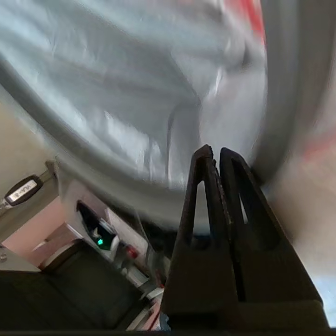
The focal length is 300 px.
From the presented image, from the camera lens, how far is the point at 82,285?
475 mm

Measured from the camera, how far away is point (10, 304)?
40.1 centimetres

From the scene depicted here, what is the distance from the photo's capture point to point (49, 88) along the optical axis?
0.800 ft

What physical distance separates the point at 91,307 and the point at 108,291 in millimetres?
36

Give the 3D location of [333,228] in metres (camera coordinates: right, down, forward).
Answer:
(0.290, 0.106, 0.497)

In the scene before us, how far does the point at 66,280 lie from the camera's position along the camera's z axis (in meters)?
0.470

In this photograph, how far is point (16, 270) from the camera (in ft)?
1.440

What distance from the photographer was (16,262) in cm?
44.7

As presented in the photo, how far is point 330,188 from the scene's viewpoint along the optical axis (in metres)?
0.446

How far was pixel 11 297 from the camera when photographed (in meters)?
0.408

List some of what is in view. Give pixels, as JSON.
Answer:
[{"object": "hoop", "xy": [291, 94]}]

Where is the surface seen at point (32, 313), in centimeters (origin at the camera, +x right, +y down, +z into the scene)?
(-17.4, 18.9, 40.2)
